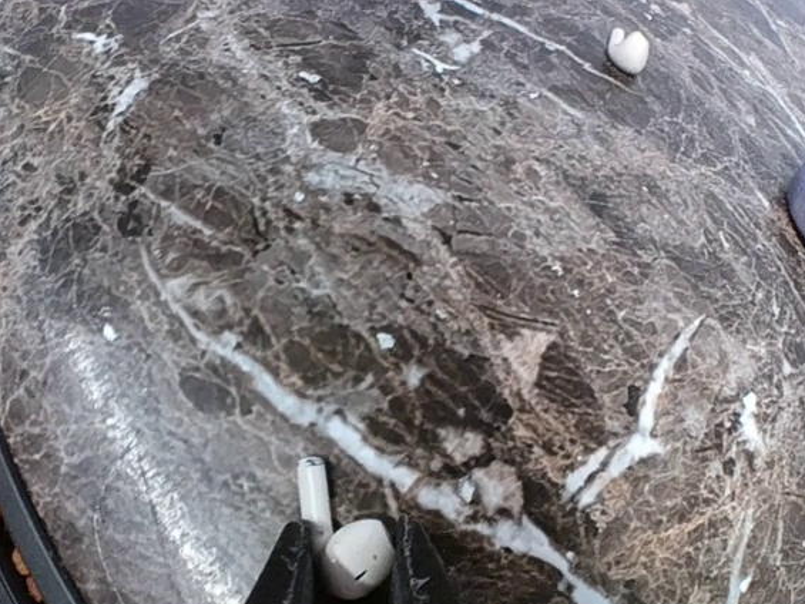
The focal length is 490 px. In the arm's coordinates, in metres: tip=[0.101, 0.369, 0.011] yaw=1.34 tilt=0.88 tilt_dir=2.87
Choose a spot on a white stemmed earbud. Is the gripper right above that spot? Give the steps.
White stemmed earbud: pixel (355, 557)
Where the gripper would land: (350, 542)
Error right in the picture ≈ 0.000 m
Error up in the picture ≈ -0.002 m
Picture right, in the arm's axes = (cos(yaw), sin(yaw)) = (cos(1.34), sin(1.34)) = (0.229, 0.973)
Picture up, in the arm's axes = (-sin(yaw), cos(yaw)) = (-0.973, 0.229)
Move = error right * picture right + error up * picture up = 0.000 * (0.229, 0.973) + (-0.002) * (-0.973, 0.229) = (0.002, 0.000) m
Goal = tip + move = (0.101, 0.369) + (0.002, 0.000) = (0.103, 0.369) m
Distance to move = sqrt(0.002^2 + 0.000^2) = 0.002 m
Lined up (within 0.02 m)? 0.002 < 0.02, so yes
